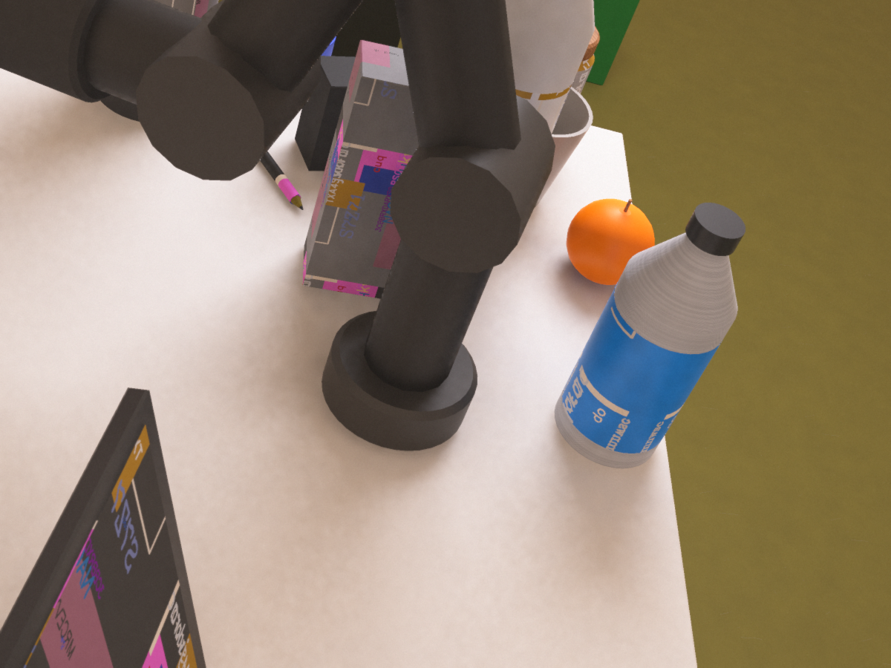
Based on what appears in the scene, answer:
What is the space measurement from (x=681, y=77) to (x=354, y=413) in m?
2.47

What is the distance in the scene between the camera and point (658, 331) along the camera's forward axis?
71.4 centimetres

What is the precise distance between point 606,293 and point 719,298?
20.6cm

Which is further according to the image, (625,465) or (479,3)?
(625,465)

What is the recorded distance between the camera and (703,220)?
69.5cm

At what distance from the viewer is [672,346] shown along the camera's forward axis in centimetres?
71.9

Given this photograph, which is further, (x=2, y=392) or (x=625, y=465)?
(x=625, y=465)

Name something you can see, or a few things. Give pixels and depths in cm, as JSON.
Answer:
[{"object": "bottle", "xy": [653, 342], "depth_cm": 72.0}]

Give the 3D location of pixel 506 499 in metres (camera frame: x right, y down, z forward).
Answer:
(0.036, 0.098, 0.748)

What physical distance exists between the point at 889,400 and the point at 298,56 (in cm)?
199.9

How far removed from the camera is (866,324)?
2529mm

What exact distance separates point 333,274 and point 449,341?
0.14m

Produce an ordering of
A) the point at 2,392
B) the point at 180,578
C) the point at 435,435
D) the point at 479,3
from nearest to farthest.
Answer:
1. the point at 180,578
2. the point at 479,3
3. the point at 2,392
4. the point at 435,435

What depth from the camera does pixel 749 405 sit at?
225.3 centimetres

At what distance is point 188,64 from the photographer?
60.2cm

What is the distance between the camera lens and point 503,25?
1.987 ft

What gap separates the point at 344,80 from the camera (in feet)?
2.88

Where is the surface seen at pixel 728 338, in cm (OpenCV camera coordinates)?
(52.7, 0.9, 237.1)
